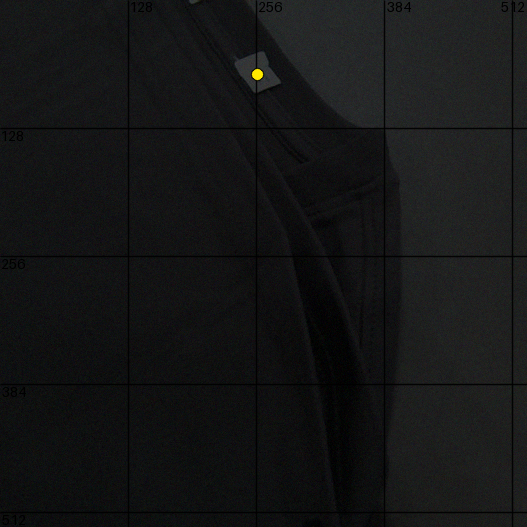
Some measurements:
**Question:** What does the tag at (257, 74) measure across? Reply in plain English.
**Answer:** Best guess: 1.3 centimeters.

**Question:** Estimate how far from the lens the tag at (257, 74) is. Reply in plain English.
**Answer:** I'd say 21.6 centimeters.

